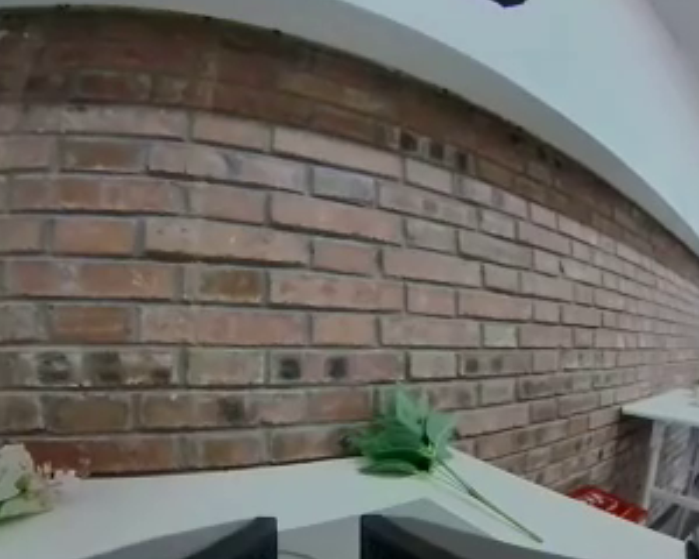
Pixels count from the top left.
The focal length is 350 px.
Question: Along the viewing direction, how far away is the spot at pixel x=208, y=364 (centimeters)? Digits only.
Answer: 43.9

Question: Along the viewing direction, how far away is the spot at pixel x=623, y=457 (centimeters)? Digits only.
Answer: 98.3

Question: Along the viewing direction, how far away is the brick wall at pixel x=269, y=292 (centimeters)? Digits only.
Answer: 49.6

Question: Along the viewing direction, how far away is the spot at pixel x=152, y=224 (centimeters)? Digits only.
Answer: 43.4

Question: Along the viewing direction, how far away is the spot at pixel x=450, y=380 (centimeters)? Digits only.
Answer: 63.0

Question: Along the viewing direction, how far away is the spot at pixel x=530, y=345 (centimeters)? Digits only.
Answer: 75.1

